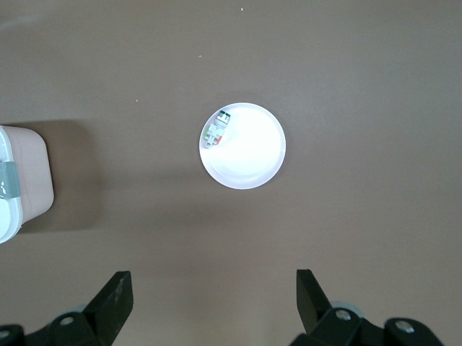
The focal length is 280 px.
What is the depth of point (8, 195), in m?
0.491
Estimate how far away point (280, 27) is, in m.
0.580
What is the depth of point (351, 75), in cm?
58.6
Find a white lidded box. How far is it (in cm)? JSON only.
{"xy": [25, 181], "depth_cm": 53.8}
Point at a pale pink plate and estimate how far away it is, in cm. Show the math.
Location: (252, 155)
Opposite edges: (198, 146), (286, 146)
Apparent size = 286 − 198 = 88 px
Physical size ≈ 18.9 cm
Depth = focal length × physical size / apparent size = 280 × 18.9 / 88 = 60.1 cm
